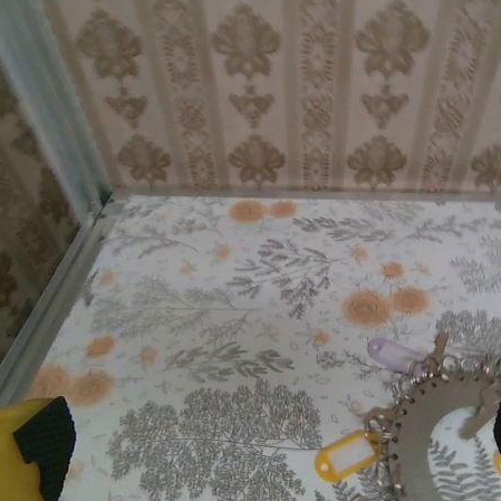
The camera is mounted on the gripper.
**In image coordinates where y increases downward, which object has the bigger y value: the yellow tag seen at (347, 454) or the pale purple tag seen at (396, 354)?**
The yellow tag

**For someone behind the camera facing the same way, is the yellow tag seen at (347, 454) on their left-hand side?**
No

